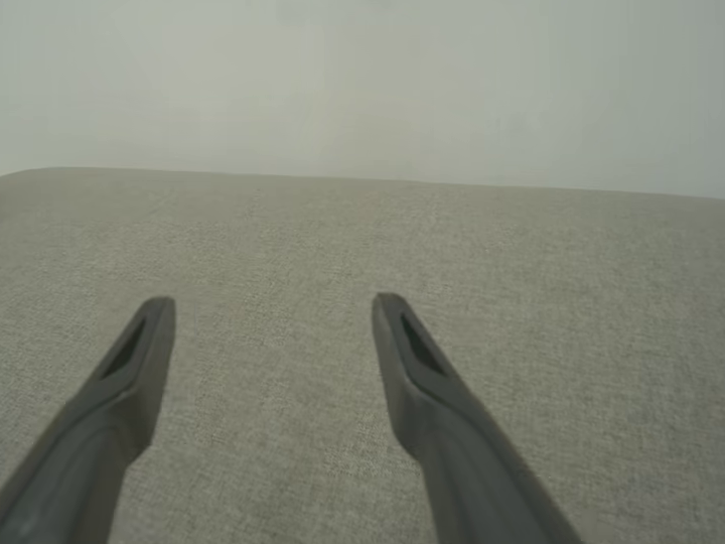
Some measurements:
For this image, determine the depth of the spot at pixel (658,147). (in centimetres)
48.3 centimetres
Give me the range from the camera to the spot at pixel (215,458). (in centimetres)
18.8 centimetres
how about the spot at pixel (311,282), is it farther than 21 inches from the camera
Nope
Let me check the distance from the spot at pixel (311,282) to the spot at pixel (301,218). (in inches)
3.3 inches
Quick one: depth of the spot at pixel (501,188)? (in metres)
0.392 metres
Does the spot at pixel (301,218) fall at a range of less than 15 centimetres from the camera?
Nope
